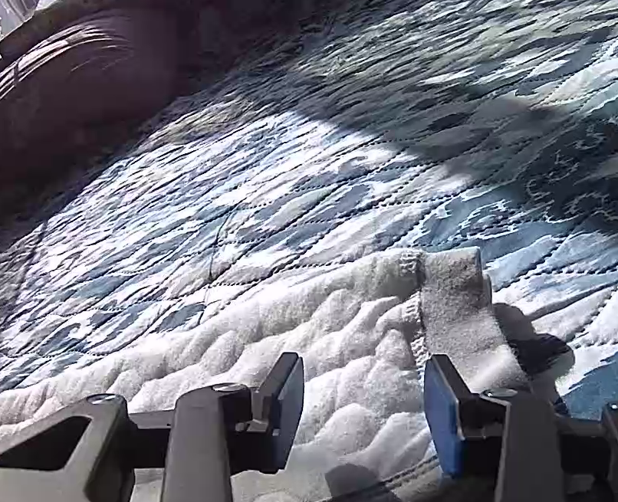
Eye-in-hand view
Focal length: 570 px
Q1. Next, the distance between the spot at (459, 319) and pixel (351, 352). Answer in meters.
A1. about 0.039 m

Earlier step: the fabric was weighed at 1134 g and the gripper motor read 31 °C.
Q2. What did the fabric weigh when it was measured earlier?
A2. The fabric weighed 1134 g.

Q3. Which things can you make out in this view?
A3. Gripper jaws, a fuzzy pale fabric, a quilted cloth and a dark shape at the top left

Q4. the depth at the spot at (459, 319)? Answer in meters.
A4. about 0.182 m

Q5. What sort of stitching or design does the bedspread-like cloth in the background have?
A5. It has a mottled, leafy-looking print crossed by lines of quilted stitching.

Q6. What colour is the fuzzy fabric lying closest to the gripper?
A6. Off-white or cream

